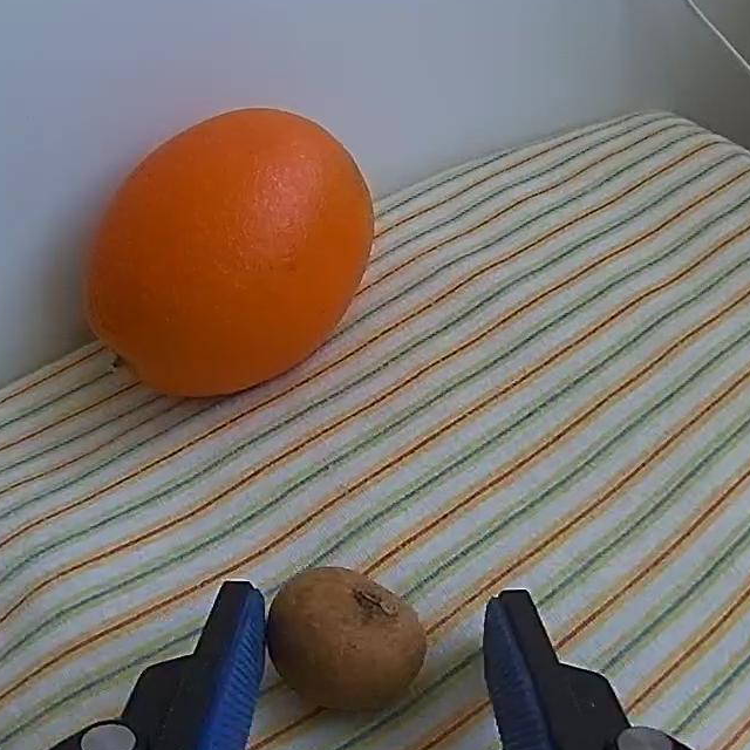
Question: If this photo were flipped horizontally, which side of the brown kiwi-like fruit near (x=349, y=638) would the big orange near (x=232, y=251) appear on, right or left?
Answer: right

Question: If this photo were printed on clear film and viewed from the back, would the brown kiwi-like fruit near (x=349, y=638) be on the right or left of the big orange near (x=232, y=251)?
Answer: left

